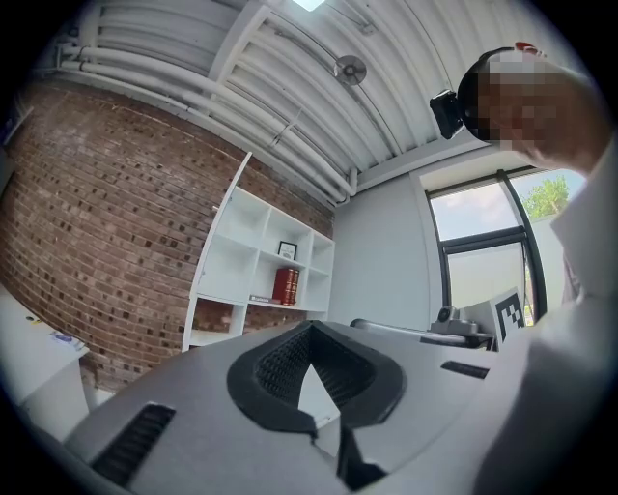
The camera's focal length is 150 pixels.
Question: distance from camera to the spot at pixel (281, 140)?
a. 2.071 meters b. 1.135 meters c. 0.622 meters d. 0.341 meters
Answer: b

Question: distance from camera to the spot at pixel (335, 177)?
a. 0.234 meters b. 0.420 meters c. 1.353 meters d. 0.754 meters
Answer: c

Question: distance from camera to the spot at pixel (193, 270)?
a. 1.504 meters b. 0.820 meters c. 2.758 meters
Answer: b

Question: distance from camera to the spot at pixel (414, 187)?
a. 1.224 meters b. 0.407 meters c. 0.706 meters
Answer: a

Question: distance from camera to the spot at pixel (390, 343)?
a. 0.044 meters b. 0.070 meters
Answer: b

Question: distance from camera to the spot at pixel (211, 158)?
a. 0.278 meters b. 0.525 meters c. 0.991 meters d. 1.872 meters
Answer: c

